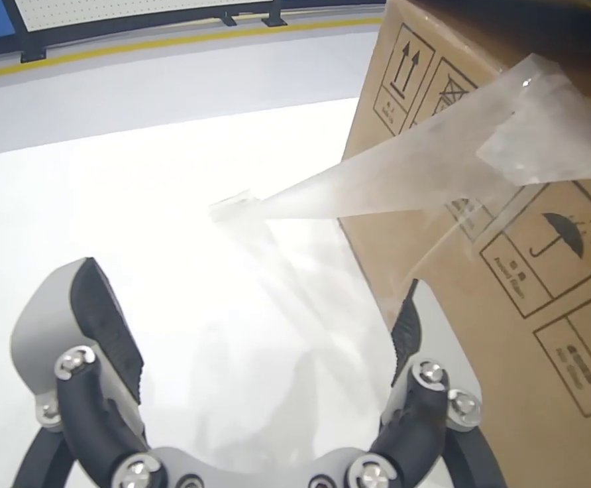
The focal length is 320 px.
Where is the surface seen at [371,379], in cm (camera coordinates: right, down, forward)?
(5.1, 9.1, 21.2)

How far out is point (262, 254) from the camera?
26.3 centimetres

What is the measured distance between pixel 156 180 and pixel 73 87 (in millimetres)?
1705

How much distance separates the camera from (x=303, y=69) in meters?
1.814

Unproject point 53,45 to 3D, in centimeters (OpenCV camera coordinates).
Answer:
(-138.8, -115.6, 167.7)

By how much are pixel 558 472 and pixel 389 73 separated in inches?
8.14

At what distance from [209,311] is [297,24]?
7.971 feet

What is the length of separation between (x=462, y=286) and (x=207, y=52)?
2088 millimetres

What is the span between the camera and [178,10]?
186.7 centimetres

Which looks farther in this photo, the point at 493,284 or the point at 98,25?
the point at 98,25

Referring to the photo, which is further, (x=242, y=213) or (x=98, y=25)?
(x=98, y=25)

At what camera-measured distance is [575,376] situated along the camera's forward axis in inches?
4.44

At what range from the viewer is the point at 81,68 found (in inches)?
62.76

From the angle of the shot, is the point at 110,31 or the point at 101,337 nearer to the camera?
the point at 101,337

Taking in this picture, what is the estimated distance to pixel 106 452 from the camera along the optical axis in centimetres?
6.0

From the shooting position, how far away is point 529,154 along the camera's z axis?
0.119 metres

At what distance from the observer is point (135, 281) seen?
0.232 meters

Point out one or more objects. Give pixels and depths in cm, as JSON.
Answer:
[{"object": "box", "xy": [554, 289], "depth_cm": 11.8}]
